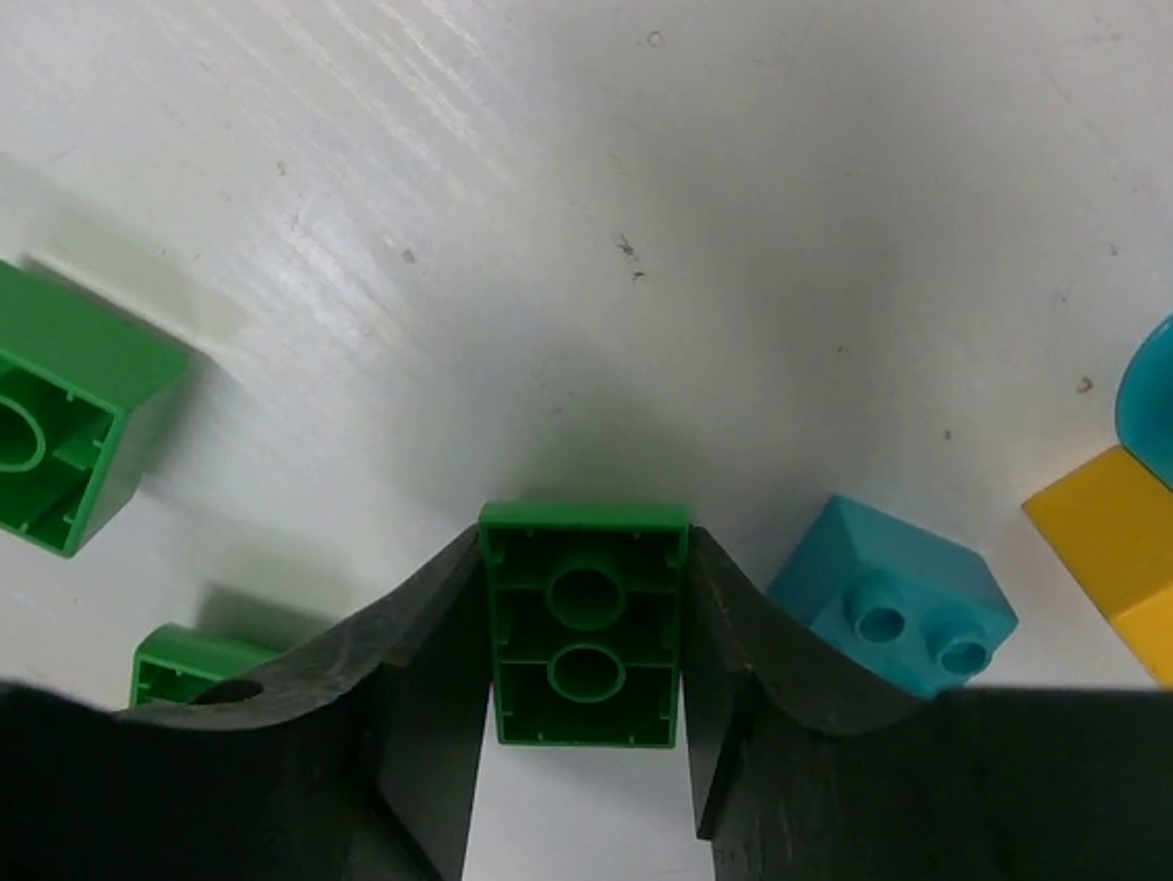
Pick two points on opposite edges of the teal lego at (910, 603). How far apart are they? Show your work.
Real size ≈ 3.5 cm
Endpoints: (807, 535), (990, 656)
Size in the image = √((990 - 807)² + (656 - 535)²) = 219 px
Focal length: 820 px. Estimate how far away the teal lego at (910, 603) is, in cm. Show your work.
Depth = focal length · real size / size in the image = 820 · 3.5 / 219 = 13.1 cm
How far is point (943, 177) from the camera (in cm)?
11.8
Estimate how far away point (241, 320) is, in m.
0.131
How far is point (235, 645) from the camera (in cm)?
14.7
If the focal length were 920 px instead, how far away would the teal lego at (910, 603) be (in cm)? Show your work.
Depth = focal length · real size / size in the image = 920 · 3.5 / 219 = 14.7 cm
